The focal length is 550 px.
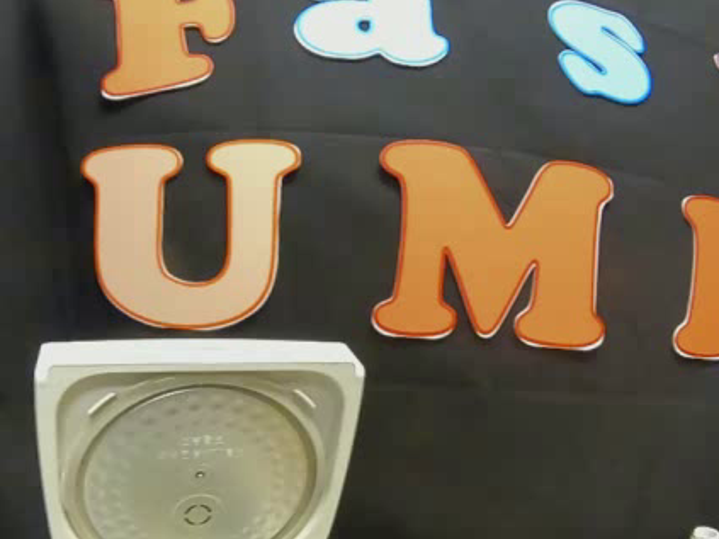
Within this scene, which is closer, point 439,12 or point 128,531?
point 128,531

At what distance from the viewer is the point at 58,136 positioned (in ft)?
2.483

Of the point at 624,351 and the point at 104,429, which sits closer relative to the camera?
the point at 104,429

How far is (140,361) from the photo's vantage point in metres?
0.318

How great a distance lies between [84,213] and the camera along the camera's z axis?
0.753 meters

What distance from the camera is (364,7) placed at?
75.8 centimetres

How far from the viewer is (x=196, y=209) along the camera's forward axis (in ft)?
2.444

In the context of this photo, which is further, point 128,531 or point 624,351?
point 624,351

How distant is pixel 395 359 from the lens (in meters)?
0.739

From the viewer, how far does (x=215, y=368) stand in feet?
1.115

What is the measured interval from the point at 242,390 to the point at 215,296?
405 millimetres

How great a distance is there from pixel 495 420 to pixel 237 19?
77.2 cm

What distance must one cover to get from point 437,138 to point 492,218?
143 mm

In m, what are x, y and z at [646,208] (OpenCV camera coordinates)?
(0.441, -0.124, 0.742)

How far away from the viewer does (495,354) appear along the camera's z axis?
74.0 cm

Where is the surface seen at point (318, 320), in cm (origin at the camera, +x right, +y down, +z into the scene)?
(-5.5, 7.9, 74.0)

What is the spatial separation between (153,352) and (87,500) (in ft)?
0.464

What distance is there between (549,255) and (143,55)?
0.683 metres

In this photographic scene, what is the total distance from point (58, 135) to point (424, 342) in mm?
667

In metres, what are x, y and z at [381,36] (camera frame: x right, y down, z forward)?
(0.055, -0.399, 0.756)

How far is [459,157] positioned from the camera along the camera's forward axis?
0.742m
